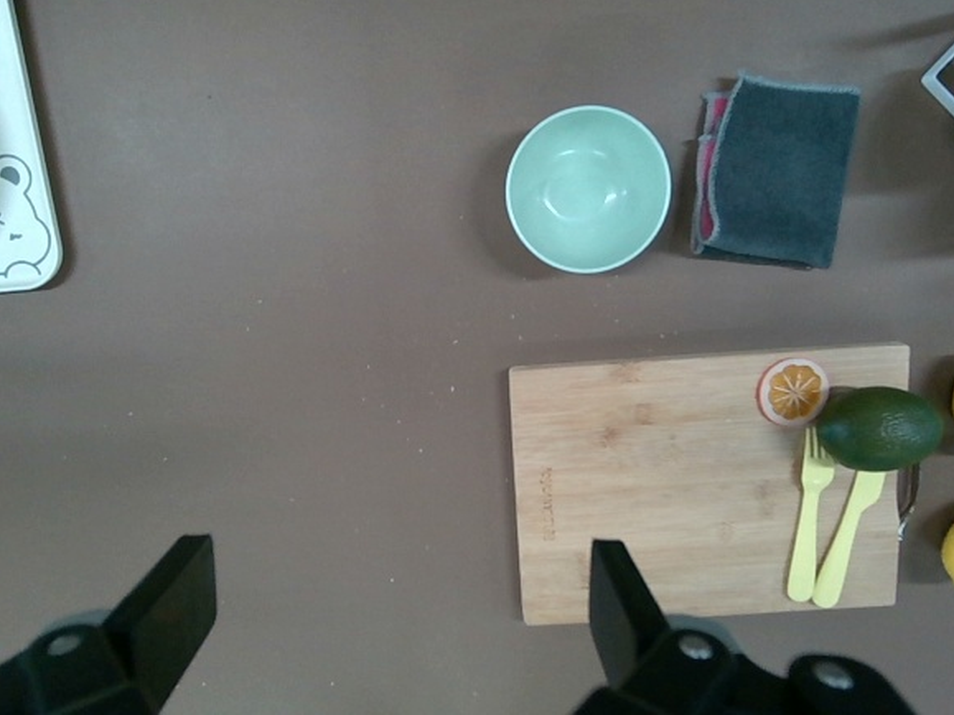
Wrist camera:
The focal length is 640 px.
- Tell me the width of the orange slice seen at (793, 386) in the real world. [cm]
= 5.7
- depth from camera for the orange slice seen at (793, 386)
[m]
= 0.522
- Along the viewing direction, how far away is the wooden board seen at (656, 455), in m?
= 0.539
